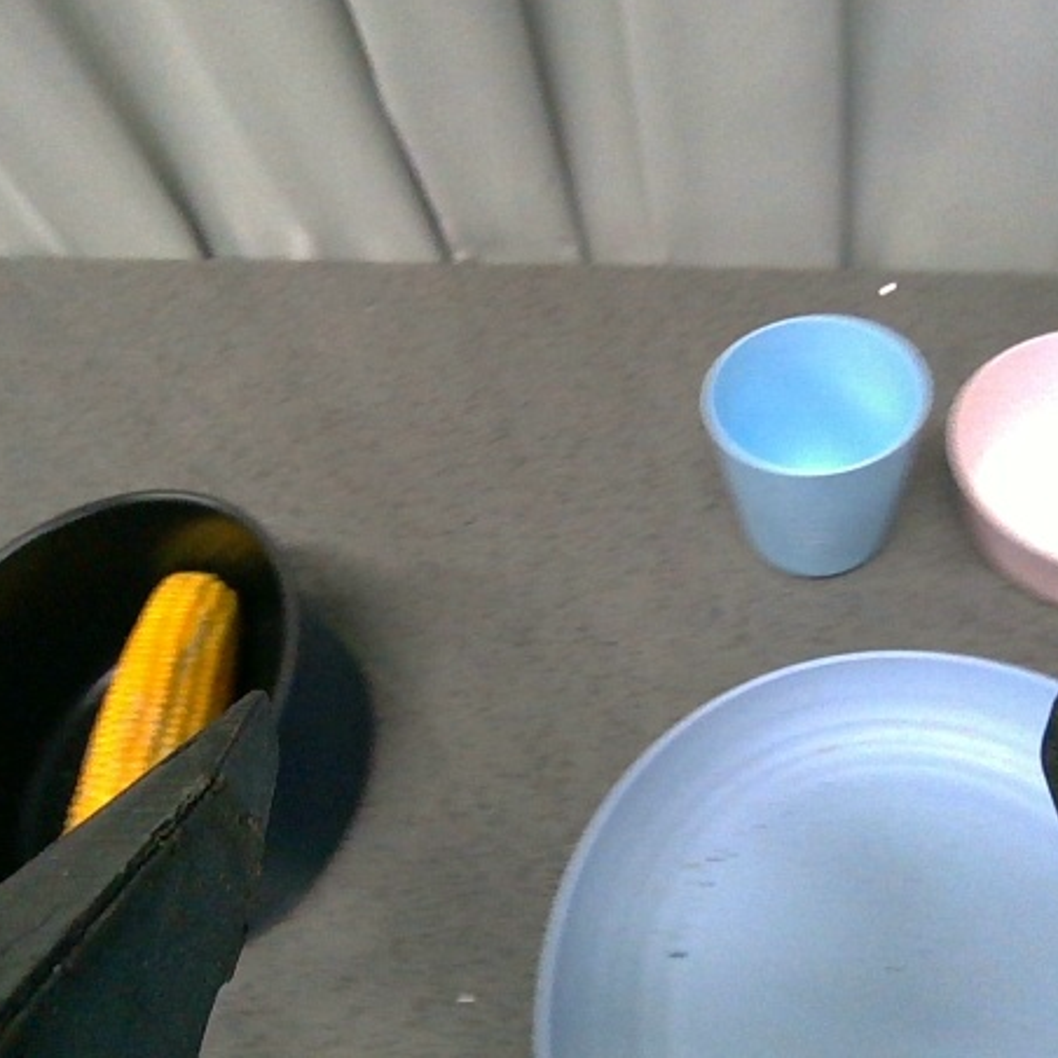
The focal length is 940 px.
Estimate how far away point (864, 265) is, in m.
0.496
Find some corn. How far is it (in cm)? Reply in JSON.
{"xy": [174, 677], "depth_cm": 37.0}
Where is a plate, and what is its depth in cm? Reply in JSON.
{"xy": [825, 871], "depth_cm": 30.9}
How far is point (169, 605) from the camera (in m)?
0.392
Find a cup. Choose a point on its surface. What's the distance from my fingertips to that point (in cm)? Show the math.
Where the fingertips would meet: pixel (636, 717), depth ≈ 10.0 cm
Cup: pixel (813, 401), depth ≈ 37.0 cm
Forward = object depth - fingertip depth = 37.0 - 10.0 = 27.0 cm
Right of the fingertips ≈ 9.2 cm
Down from the fingertips ≈ -6.5 cm
Straight-line distance = √(forward² + right² + down²) = √(27.0² + 9.2² + (-6.5)²) = 29.3 cm
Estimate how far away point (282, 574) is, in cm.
33.0
